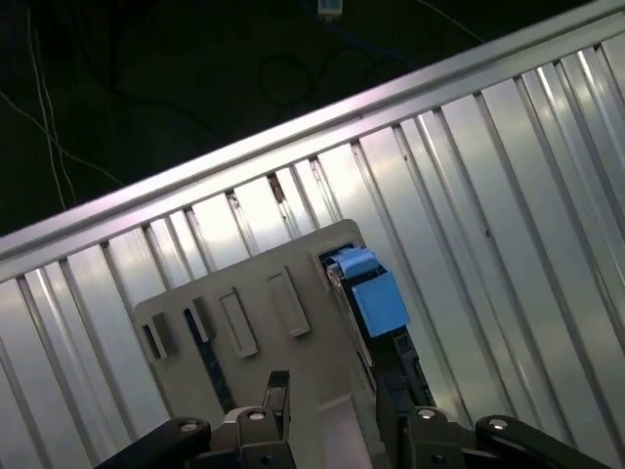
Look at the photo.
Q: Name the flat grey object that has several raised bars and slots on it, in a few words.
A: A slotted fixture plate
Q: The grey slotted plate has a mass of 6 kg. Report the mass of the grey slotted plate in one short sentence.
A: The grey slotted plate has a mass of 6 kg.
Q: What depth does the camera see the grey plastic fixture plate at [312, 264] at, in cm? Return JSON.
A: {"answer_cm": 33.4}
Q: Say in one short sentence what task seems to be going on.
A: A robot gripper seems to be handling or inserting a part with a blue piece at a slotted grey plate.
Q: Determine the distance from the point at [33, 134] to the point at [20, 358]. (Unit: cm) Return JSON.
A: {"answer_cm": 108.9}
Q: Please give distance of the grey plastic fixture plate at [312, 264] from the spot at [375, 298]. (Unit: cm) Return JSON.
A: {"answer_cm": 15.3}
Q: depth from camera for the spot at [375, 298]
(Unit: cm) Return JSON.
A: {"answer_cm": 18.4}
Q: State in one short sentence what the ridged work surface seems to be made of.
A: The ridged surface seems to be made of bare metal, likely aluminium.
